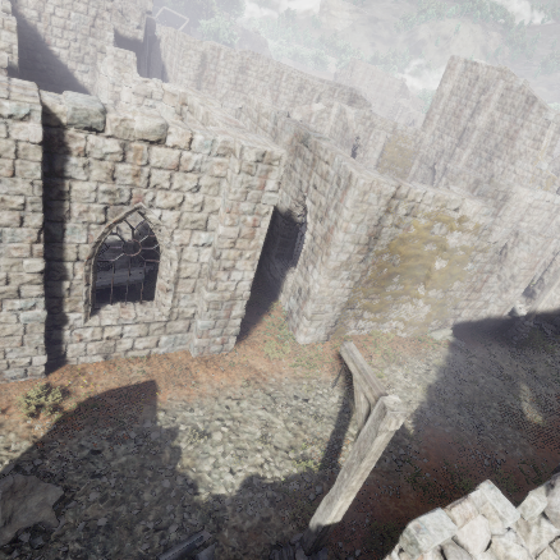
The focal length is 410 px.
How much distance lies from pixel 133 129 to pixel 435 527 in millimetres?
8499

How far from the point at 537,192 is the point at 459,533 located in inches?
950

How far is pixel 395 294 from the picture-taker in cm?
1506

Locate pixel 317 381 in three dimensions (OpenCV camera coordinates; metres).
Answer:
(1.24, 3.24, 12.73)

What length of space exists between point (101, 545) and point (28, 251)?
18.9 ft

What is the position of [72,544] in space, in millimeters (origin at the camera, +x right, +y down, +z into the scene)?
(-3629, 4678, 7335)

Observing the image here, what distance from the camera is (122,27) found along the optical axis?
38.5 meters

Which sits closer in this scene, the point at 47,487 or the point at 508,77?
the point at 47,487

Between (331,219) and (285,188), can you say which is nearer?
(331,219)

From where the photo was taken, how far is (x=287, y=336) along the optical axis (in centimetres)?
1422

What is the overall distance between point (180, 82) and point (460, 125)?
2161 centimetres

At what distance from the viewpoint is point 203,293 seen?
37.4 feet

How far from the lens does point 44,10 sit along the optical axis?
22876 millimetres

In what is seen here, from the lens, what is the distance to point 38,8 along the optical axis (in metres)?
22.8

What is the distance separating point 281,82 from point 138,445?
1185 inches

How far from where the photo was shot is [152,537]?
7.68 meters

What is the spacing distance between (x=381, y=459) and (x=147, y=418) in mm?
6089

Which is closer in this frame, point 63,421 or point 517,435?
point 63,421

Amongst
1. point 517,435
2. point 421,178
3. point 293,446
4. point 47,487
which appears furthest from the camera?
point 421,178

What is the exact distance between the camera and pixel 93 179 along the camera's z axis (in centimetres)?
882

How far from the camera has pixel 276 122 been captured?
17.2 m

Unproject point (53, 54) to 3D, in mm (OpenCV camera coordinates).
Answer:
(-12111, -12122, 23988)

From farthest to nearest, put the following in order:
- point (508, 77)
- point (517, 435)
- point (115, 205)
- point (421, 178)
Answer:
point (421, 178)
point (508, 77)
point (517, 435)
point (115, 205)
